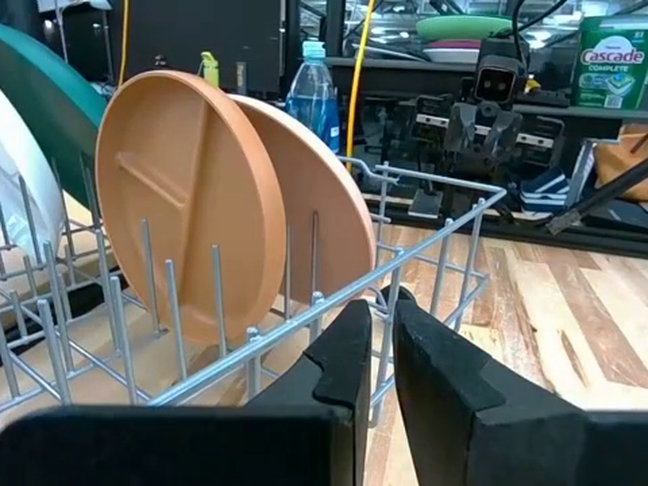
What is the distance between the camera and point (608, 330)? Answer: About 45.7 cm.
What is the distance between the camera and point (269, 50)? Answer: About 290.5 cm.
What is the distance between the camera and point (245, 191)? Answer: About 25.7 cm.
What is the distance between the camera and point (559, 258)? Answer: About 64.2 cm.
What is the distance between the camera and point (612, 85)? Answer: About 94.9 cm.
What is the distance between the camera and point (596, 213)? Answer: About 76.3 cm.
